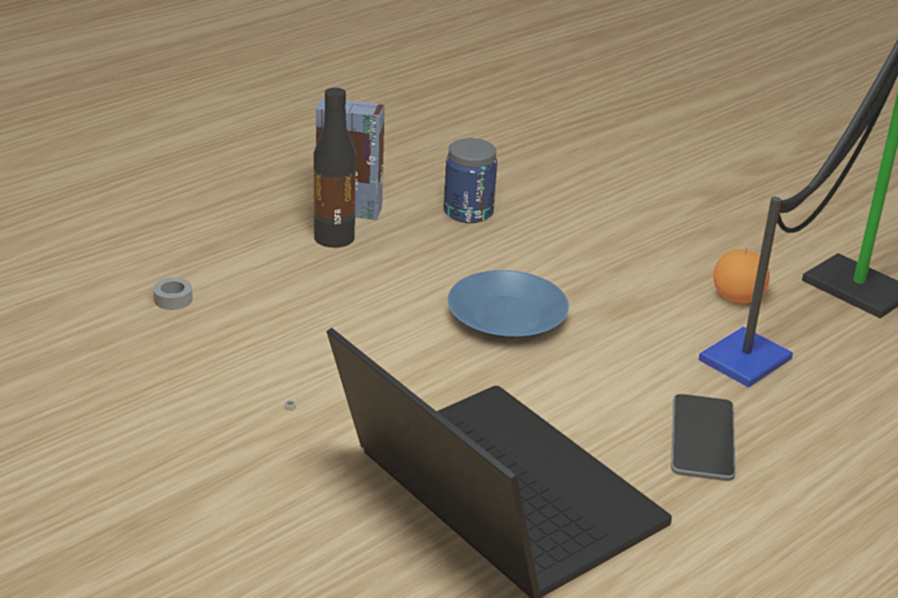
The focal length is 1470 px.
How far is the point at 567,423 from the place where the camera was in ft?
5.850

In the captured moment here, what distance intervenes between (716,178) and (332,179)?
66.1 centimetres

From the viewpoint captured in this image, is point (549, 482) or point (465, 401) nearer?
point (549, 482)

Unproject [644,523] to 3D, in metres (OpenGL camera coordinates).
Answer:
(0.216, -0.248, -1.617)

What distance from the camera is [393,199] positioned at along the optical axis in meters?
2.235

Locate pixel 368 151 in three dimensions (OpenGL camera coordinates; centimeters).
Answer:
(-11.7, 21.3, -211.8)

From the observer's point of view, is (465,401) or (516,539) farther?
(465,401)

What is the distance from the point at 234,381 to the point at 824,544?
73.1 cm

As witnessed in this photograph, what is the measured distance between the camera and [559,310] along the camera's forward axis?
6.435ft

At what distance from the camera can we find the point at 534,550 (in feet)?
5.153

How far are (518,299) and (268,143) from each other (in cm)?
58.9

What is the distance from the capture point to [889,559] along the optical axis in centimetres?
160.6

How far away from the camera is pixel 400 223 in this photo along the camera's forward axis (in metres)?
2.173

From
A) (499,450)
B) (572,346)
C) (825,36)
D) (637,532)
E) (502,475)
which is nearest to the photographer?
(502,475)

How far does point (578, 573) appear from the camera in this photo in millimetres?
1552

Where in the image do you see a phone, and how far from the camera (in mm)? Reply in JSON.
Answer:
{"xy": [702, 437], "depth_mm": 1759}

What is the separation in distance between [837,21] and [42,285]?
1.724 m

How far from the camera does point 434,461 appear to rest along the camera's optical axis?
1.536 metres

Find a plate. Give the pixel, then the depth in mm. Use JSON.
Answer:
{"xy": [508, 303], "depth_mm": 1997}
